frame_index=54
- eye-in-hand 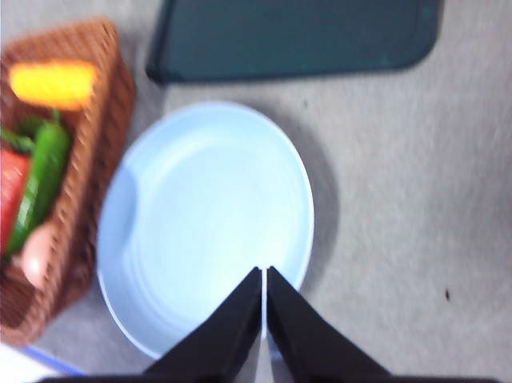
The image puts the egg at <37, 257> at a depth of 31cm.
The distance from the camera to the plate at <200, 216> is 30cm.
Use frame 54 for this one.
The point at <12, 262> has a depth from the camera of 38cm.
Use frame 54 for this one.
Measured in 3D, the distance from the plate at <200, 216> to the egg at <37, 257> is 14cm.
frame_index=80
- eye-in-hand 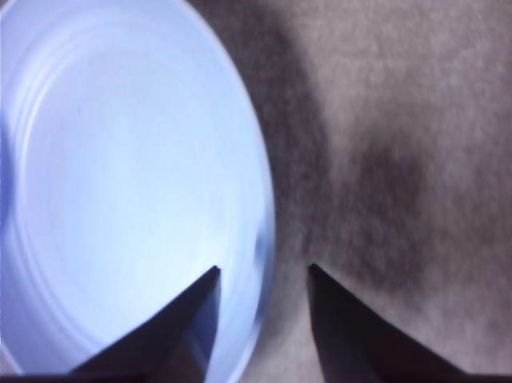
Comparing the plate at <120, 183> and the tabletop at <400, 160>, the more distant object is the plate.
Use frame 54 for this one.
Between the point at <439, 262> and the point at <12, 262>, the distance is 40cm.
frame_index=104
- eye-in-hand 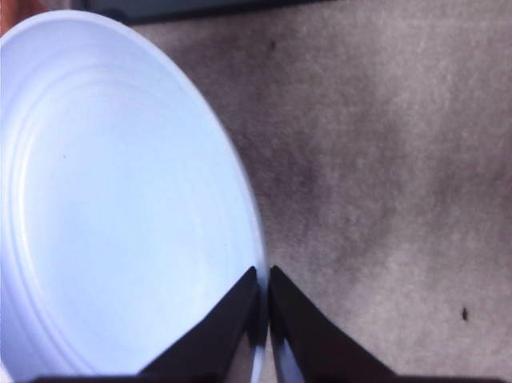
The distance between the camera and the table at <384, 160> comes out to 18cm.
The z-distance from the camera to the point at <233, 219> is 13cm.
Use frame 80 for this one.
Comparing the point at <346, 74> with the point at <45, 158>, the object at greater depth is the point at <45, 158>.
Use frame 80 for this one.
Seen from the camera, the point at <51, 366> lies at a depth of 19cm.
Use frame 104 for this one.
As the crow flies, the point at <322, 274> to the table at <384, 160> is 7cm.
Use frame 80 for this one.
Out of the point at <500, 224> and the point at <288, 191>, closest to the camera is the point at <500, 224>.
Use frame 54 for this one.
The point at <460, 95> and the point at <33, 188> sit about 38cm from each other.
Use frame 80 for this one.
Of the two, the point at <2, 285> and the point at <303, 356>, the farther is the point at <2, 285>.
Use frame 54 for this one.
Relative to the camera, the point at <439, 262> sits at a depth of 22cm.
